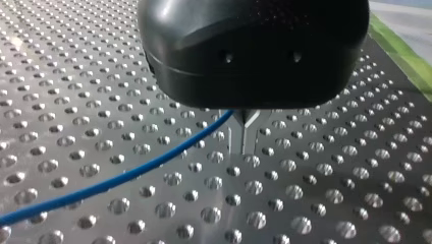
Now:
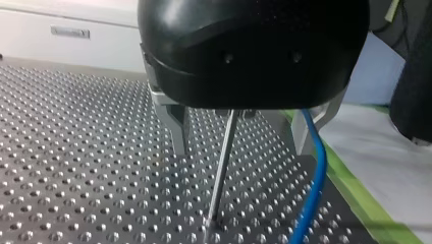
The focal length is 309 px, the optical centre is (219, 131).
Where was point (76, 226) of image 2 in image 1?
[116, 58]
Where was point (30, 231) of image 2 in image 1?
[75, 57]
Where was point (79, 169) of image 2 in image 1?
[125, 27]
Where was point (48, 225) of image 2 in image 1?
[91, 55]
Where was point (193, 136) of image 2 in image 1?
hidden
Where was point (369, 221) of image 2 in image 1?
[427, 87]
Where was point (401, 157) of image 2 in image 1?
out of view
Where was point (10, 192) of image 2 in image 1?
[62, 36]
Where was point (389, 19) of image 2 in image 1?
out of view
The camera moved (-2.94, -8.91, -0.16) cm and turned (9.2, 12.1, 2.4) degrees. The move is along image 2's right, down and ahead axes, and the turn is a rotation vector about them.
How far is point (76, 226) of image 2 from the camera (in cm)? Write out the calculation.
In image 1: (116, 58)
Lens distortion: small
Without the rotation = (116, 58) rotated by (-9.2, -12.1, -2.4) degrees = (38, 110)
Disparity in y = 110 - 226 = -116 px
Pixels from centre = 110 - 131 = -21 px
Depth = (focal length * move down - pixels from centre * move ahead) / disparity = (309 * (-8.91) - (-21) * (-0.16)) / (-116) = (-2753.19 - 3.36) / (-116) = -2756.55 / (-116) = 23.8 cm
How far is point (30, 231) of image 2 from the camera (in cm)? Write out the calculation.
In image 1: (75, 57)
Lens distortion: small
Without the rotation = (75, 57) rotated by (-9.2, -12.1, -2.4) degrees = (-12, 110)
Disparity in y = 110 - 231 = -121 px
Pixels from centre = 110 - 131 = -21 px
Depth = (focal length * move down - pixels from centre * move ahead) / disparity = (309 * (-8.91) - (-21) * (-0.16)) / (-121) = (-2753.19 - 3.36) / (-121) = -2756.55 / (-121) = 22.8 cm
